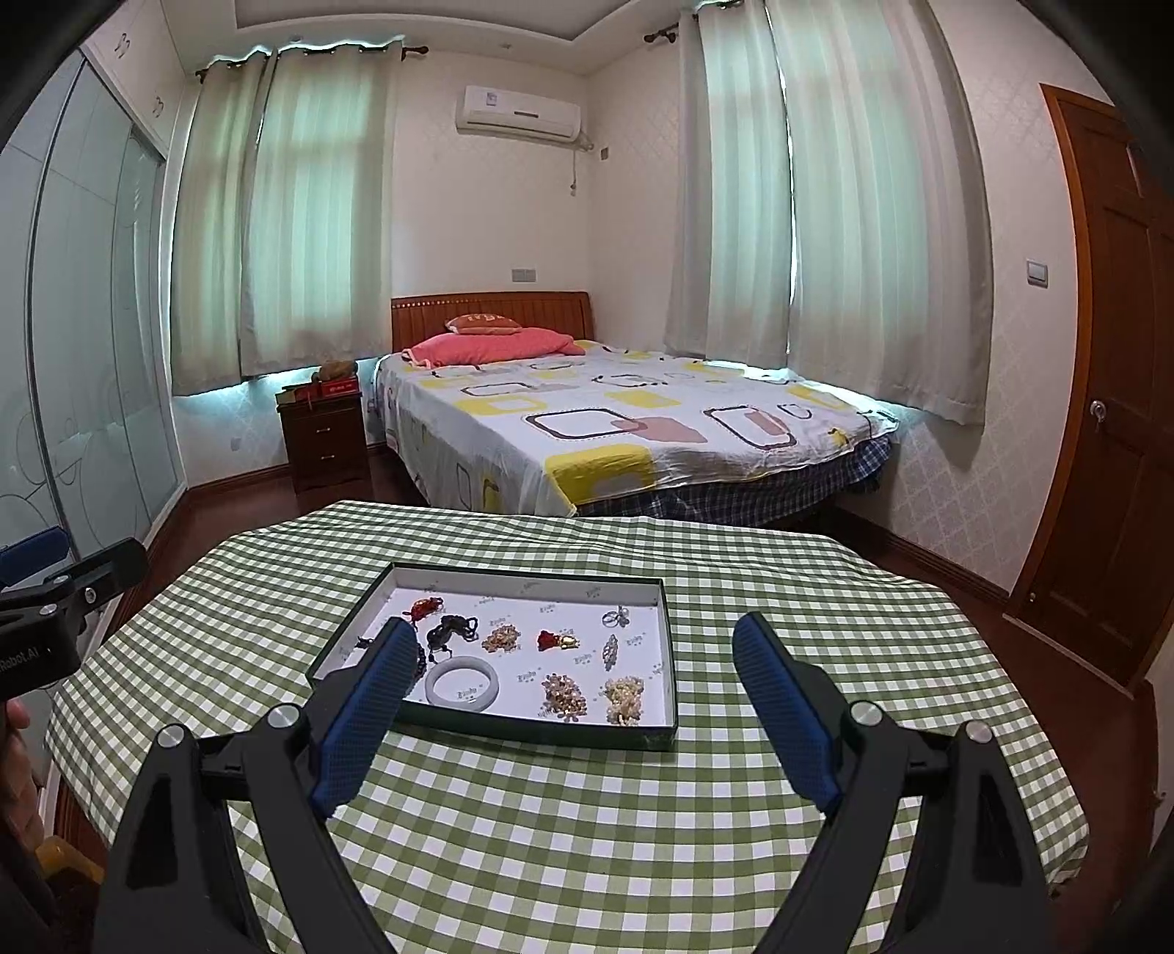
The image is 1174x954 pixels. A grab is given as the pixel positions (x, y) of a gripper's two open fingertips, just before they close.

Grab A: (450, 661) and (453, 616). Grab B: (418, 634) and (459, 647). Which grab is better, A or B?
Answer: B

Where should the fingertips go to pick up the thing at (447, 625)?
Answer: [[418, 643], [485, 631]]

